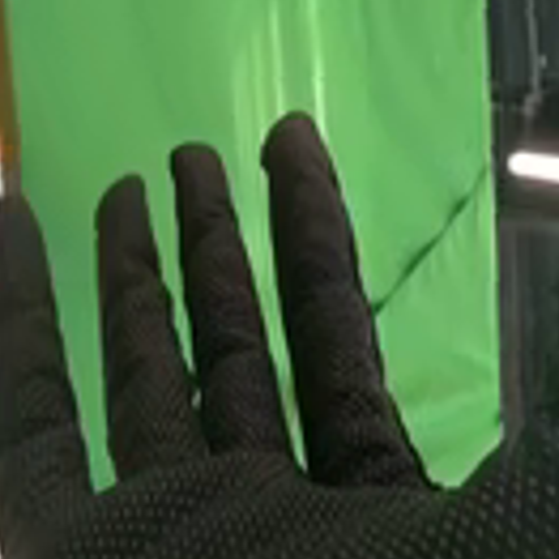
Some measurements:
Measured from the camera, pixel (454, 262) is 5.1 feet away.
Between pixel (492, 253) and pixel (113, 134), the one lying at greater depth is pixel (492, 253).
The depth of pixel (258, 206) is 4.2 feet.
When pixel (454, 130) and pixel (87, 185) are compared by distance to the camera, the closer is pixel (87, 185).
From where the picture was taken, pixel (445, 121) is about 4.8 feet away.
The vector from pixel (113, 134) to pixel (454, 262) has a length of 3.4 feet.
